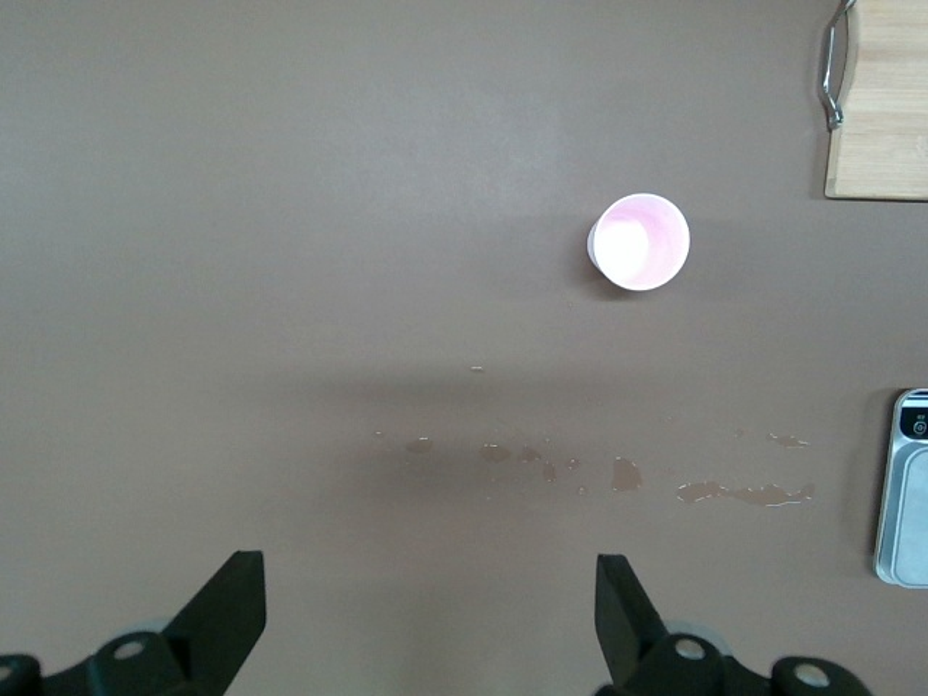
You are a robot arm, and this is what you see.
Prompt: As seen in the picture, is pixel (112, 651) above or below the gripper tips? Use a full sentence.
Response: In the picture, pixel (112, 651) is below the gripper tips.

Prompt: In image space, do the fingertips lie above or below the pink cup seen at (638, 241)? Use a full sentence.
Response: The fingertips appear below the pink cup seen at (638, 241) in the 2D image.

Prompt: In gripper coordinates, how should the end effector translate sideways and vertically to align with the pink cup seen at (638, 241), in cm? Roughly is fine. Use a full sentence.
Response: Aligning the claw with the pink cup seen at (638, 241) in gripper coordinates takes 17 cm right and 13 cm up.

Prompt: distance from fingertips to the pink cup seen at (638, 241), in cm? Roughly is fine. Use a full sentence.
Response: The distance from the fingertips to the pink cup seen at (638, 241) is 42 cm.

